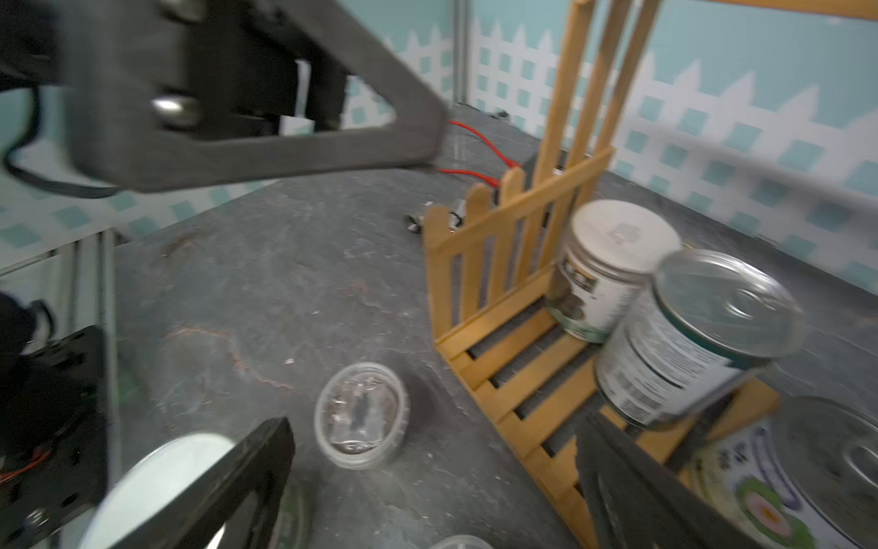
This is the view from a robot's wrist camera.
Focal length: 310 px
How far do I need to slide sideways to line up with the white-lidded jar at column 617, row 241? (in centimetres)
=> right: 15.0
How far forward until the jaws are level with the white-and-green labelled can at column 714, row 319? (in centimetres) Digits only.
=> 8.9
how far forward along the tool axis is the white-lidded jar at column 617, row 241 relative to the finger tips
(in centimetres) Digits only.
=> 17.3
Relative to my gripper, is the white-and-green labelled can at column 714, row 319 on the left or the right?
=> right
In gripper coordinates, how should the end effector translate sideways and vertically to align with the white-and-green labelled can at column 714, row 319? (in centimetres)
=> right: 16.7, down: 2.0
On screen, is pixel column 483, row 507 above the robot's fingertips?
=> no
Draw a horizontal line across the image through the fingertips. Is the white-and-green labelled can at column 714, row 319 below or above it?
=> above
